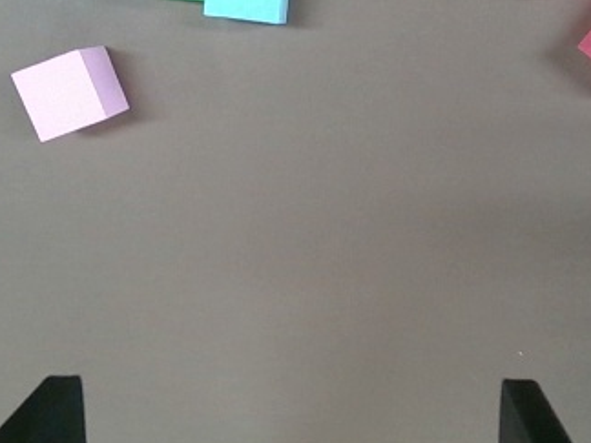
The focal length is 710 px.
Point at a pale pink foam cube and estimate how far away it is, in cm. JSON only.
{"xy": [68, 92], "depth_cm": 56.7}
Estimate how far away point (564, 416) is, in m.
0.67
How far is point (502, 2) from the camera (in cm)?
60.1
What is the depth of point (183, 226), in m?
0.65
